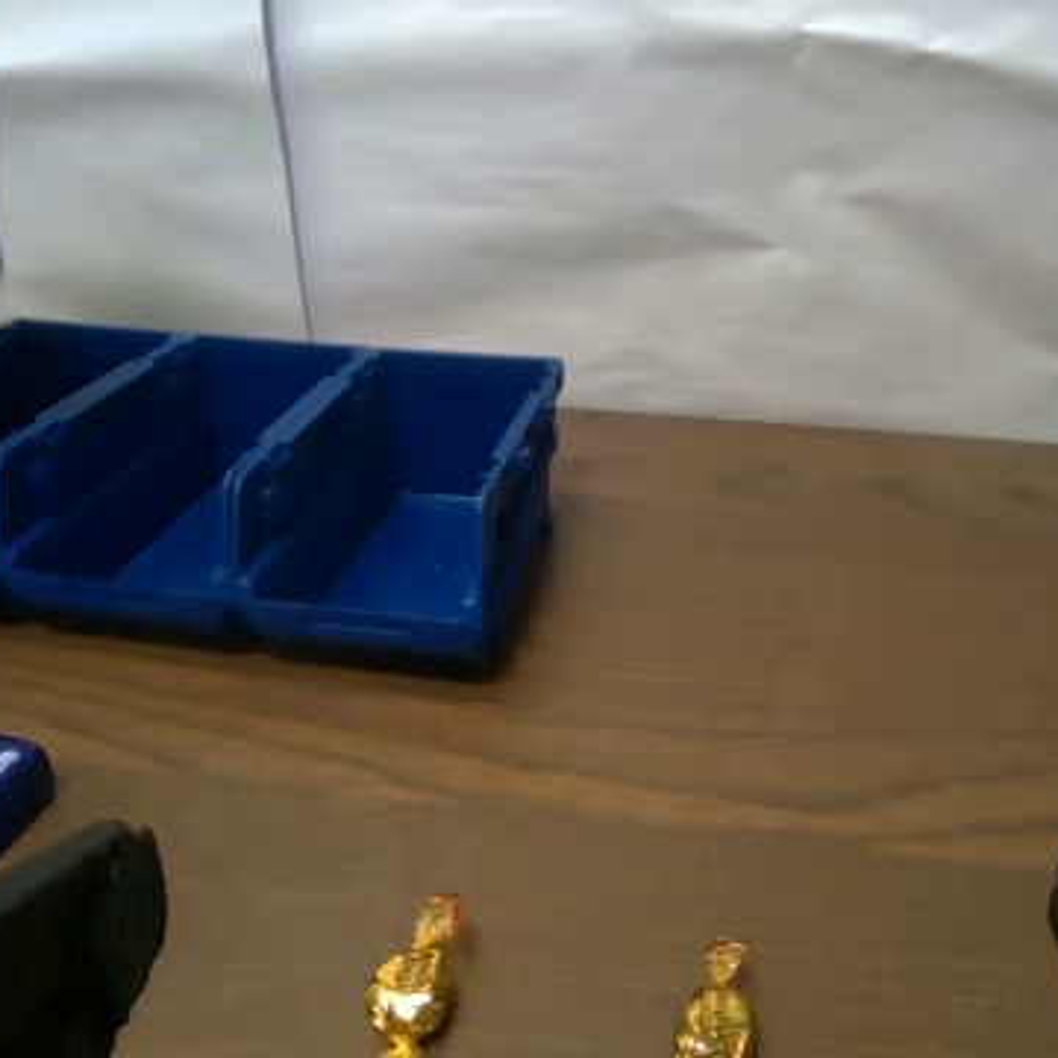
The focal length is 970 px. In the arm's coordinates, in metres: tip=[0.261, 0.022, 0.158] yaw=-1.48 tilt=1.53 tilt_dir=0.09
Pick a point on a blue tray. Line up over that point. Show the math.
Blue tray: pixel (274, 489)
Where the gripper would land: below the picture
Offset right in the picture ≈ -0.140 m
Offset up in the picture ≈ 0.264 m
Picture right, in the arm's axes = (cos(yaw), sin(yaw)) = (cos(-1.48), sin(-1.48)) = (0.091, -0.996)
Picture up, in the arm's axes = (-sin(yaw), cos(yaw)) = (0.996, 0.091)
Move = offset right × picture right + offset up × picture up = -0.140 × (0.091, -0.996) + 0.264 × (0.996, 0.091) = (0.250, 0.163) m
Goal = tip + move = (0.261, 0.022) + (0.250, 0.163) = (0.511, 0.185) m
Distance to move = √(0.250² + 0.163²) = 0.298 m
Lined up before the move (within 0.02 m)? 0.298 ≥ 0.02, so no
